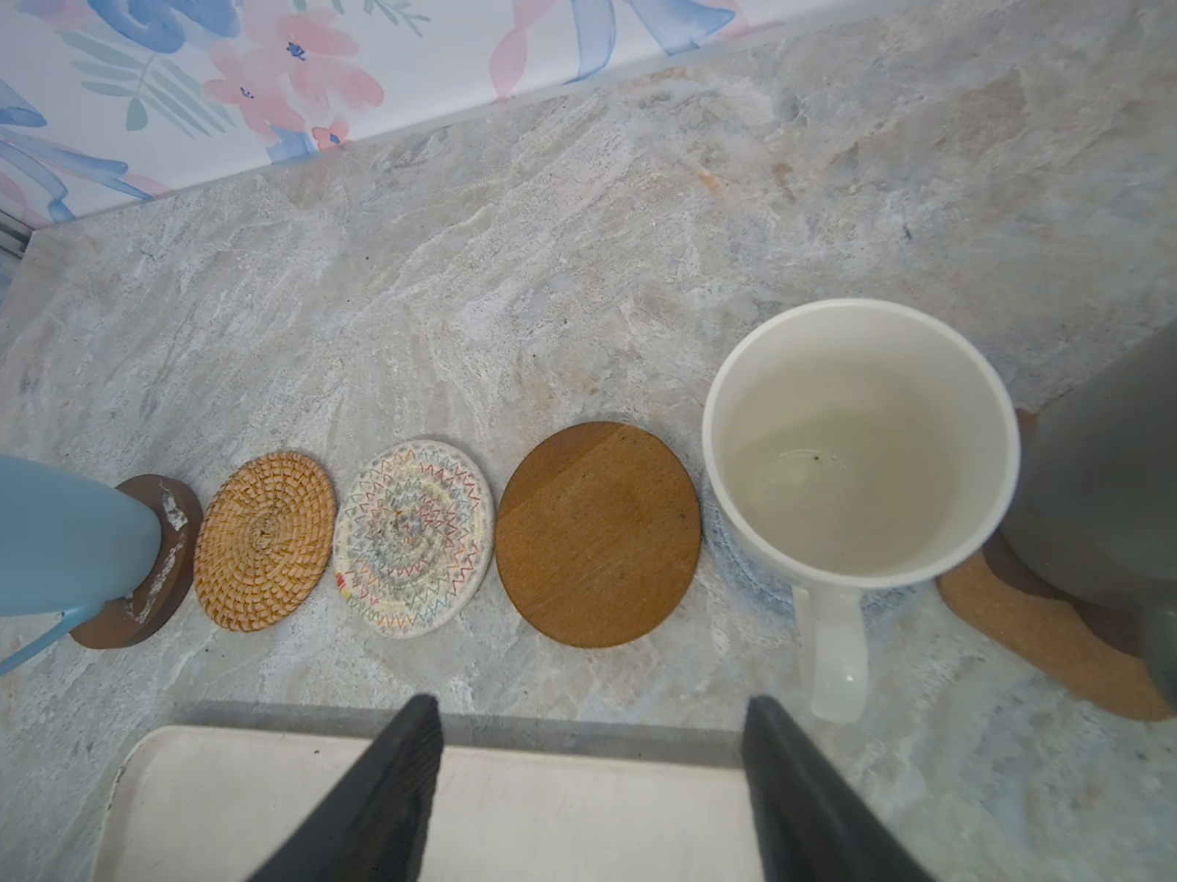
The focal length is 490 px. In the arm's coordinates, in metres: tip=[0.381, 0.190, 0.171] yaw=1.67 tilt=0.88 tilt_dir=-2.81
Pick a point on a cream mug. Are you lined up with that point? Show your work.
Cream mug: pixel (827, 506)
Going straight down, the gripper lands at: (674, 679)
Gap right in the picture ≈ 0.076 m
Gap up in the picture ≈ 0.069 m
Picture right, in the arm's axes = (cos(yaw), sin(yaw)) = (cos(1.67), sin(1.67)) = (-0.099, 0.995)
Picture up, in the arm's axes = (-sin(yaw), cos(yaw)) = (-0.995, -0.099)
Move = gap right * picture right + gap up * picture up = 0.076 * (-0.099, 0.995) + 0.069 * (-0.995, -0.099) = (-0.076, 0.069) m
Goal = tip + move = (0.381, 0.190) + (-0.076, 0.069) = (0.305, 0.259) m
Length of the move = sqrt((-0.076)^2 + 0.069^2) = 0.103 m
Lined up (within 0.02 m)? 0.103 >= 0.02, so no
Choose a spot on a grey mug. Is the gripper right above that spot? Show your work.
Grey mug: pixel (1170, 516)
Going straight down, the gripper lands at: (674, 679)
Gap right in the picture ≈ 0.145 m
Gap up in the picture ≈ 0.042 m
Picture right, in the arm's axes = (cos(yaw), sin(yaw)) = (cos(1.67), sin(1.67)) = (-0.099, 0.995)
Picture up, in the arm's axes = (-sin(yaw), cos(yaw)) = (-0.995, -0.099)
Move = gap right * picture right + gap up * picture up = 0.145 * (-0.099, 0.995) + 0.042 * (-0.995, -0.099) = (-0.056, 0.140) m
Goal = tip + move = (0.381, 0.190) + (-0.056, 0.140) = (0.325, 0.330) m
Length of the move = sqrt((-0.056)^2 + 0.140^2) = 0.151 m
Lined up (within 0.02 m)? 0.151 >= 0.02, so no
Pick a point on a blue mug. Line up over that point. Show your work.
Blue mug: pixel (37, 540)
Going straight down, the gripper lands at: (674, 679)
Gap right in the picture ≈ -0.324 m
Gap up in the picture ≈ 0.065 m
Picture right, in the arm's axes = (cos(yaw), sin(yaw)) = (cos(1.67), sin(1.67)) = (-0.099, 0.995)
Picture up, in the arm's axes = (-sin(yaw), cos(yaw)) = (-0.995, -0.099)
Move = gap right * picture right + gap up * picture up = -0.324 * (-0.099, 0.995) + 0.065 * (-0.995, -0.099) = (-0.033, -0.329) m
Goal = tip + move = (0.381, 0.190) + (-0.033, -0.329) = (0.348, -0.139) m
Length of the move = sqrt((-0.033)^2 + (-0.329)^2) = 0.331 m
Lined up already (within 0.02 m)? 0.331 >= 0.02, so no
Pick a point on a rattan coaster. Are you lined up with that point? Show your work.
Rattan coaster: pixel (268, 531)
Going straight down, the gripper lands at: (674, 679)
Gap right in the picture ≈ -0.250 m
Gap up in the picture ≈ 0.081 m
Picture right, in the arm's axes = (cos(yaw), sin(yaw)) = (cos(1.67), sin(1.67)) = (-0.099, 0.995)
Picture up, in the arm's axes = (-sin(yaw), cos(yaw)) = (-0.995, -0.099)
Move = gap right * picture right + gap up * picture up = -0.250 * (-0.099, 0.995) + 0.081 * (-0.995, -0.099) = (-0.056, -0.257) m
Goal = tip + move = (0.381, 0.190) + (-0.056, -0.257) = (0.325, -0.067) m
Length of the move = sqrt((-0.056)^2 + (-0.257)^2) = 0.263 m
Lined up (within 0.02 m)? 0.263 >= 0.02, so no
